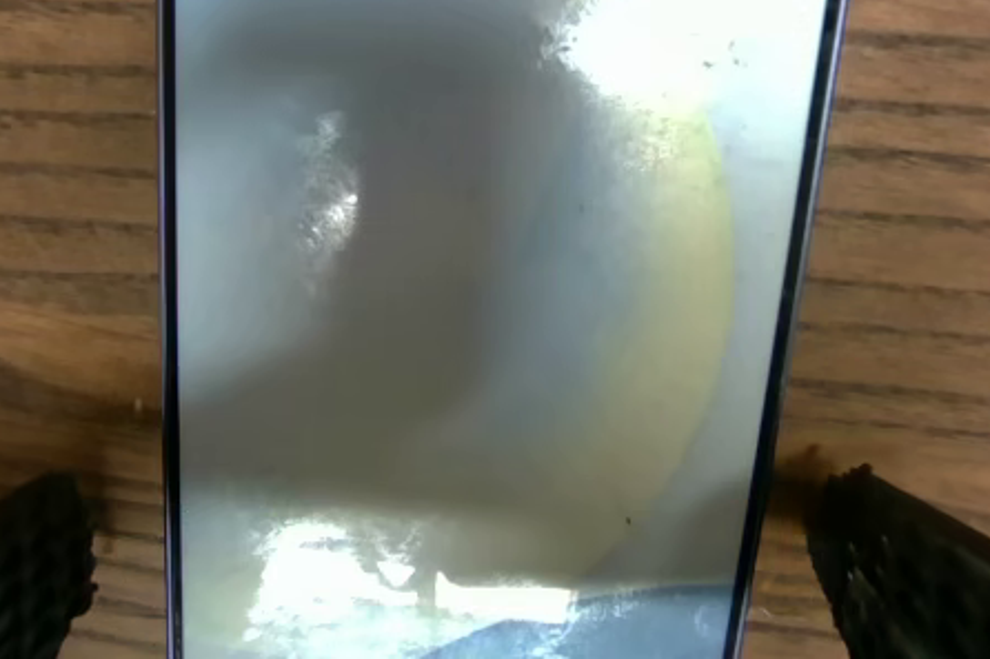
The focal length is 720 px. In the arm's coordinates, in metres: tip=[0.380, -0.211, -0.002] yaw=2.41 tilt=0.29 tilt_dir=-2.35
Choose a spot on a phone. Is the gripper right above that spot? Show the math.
Phone: pixel (498, 49)
Where the gripper would land: (432, 499)
Error right in the image ≈ 0.008 m
Error up in the image ≈ 0.060 m
Image right, in the arm's axes = (cos(yaw), sin(yaw)) = (cos(2.41), sin(2.41)) = (-0.744, 0.668)
Image up, in the arm's axes = (-sin(yaw), cos(yaw)) = (-0.668, -0.744)
Move = error right × image right + error up × image up = 0.008 × (-0.744, 0.668) + 0.060 × (-0.668, -0.744) = (-0.046, -0.039) m
Goal = tip + move = (0.380, -0.211) + (-0.046, -0.039) = (0.334, -0.250) m
Distance to move = √((-0.046)² + (-0.039)²) = 0.060 m
Lined up (within 0.02 m)? 0.060 ≥ 0.02, so no
